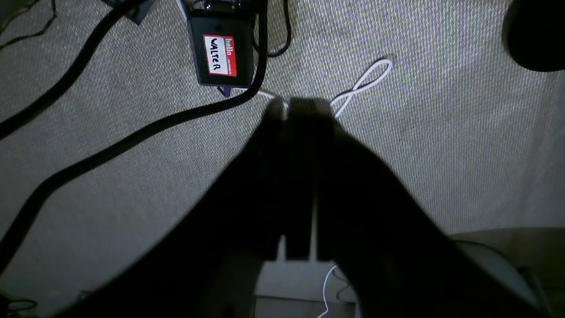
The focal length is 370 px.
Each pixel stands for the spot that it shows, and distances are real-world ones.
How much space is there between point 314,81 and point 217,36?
210 millimetres

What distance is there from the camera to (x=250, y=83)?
0.680m

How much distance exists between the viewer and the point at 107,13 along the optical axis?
2.176 feet

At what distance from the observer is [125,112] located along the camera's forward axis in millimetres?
813

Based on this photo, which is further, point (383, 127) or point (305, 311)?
point (305, 311)

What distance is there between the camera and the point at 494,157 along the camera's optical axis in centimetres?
84.8

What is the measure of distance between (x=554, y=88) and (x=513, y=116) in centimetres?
9.0

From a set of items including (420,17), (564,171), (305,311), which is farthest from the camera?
(305,311)

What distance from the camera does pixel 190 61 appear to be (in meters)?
0.721

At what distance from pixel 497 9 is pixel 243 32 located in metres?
0.434

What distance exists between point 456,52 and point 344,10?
0.748 ft

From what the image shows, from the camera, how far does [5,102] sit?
2.651 ft

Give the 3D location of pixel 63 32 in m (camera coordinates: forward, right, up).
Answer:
(0.693, -0.394, 0.228)

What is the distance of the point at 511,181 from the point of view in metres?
0.906

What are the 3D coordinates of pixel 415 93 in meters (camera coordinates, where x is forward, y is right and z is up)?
(0.737, 0.271, 0.133)

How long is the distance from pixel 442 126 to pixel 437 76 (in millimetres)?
130

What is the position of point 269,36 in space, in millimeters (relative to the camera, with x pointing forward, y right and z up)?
(668, -22, 220)

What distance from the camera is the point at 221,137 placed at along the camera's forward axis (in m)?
0.848

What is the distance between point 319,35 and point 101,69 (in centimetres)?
42.5

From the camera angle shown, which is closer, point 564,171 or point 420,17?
point 420,17

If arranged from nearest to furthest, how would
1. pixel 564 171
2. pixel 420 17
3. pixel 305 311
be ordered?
pixel 420 17
pixel 564 171
pixel 305 311

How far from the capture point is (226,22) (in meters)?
0.598
